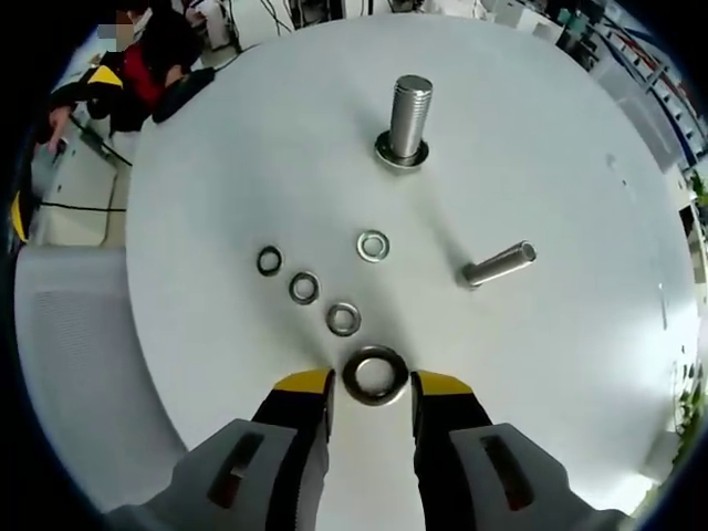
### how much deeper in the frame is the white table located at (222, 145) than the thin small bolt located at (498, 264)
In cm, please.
About 7.1 centimetres further away.

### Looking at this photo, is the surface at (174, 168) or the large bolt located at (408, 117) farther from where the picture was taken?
The surface at (174, 168) is farther.

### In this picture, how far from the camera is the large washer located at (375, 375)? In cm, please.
12.6 centimetres, roughly.

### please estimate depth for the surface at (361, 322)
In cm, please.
13.2 centimetres from the camera.

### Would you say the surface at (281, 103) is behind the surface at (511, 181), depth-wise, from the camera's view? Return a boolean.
True

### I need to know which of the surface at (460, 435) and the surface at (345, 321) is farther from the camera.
The surface at (345, 321), I'd say.

